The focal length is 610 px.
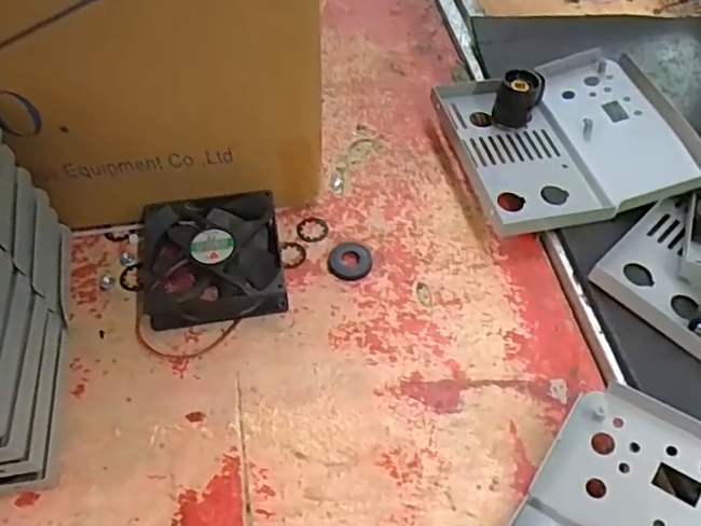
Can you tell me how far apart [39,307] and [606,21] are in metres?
0.59

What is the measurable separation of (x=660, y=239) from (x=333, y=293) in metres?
0.24

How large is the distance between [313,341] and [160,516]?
136 mm

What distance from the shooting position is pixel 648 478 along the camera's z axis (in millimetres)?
327

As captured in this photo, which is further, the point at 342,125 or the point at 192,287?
the point at 342,125

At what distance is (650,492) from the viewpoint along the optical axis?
324 millimetres

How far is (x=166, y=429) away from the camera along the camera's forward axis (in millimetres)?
359

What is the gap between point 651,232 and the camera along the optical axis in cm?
44.1

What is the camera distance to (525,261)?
0.44 meters

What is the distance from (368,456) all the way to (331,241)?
16.0 centimetres

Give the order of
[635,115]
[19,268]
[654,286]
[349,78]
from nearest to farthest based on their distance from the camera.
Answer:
[19,268]
[654,286]
[635,115]
[349,78]

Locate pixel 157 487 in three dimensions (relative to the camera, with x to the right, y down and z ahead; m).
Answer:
(-0.108, 0.126, 0.339)

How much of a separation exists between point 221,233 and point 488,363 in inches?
7.79

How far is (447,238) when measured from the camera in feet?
1.49

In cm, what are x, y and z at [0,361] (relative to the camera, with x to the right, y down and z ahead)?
(-16.2, 4.6, 28.1)

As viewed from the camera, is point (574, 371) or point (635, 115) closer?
point (574, 371)

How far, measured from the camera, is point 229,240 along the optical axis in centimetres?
41.5

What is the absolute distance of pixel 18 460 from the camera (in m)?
0.30

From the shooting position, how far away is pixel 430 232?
45.7 centimetres

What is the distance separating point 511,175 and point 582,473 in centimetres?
22.9

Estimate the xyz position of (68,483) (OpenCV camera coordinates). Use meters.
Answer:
(-0.159, 0.124, 0.341)

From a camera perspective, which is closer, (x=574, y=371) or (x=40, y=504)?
(x=40, y=504)

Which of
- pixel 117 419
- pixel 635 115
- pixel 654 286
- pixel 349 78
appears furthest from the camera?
pixel 349 78
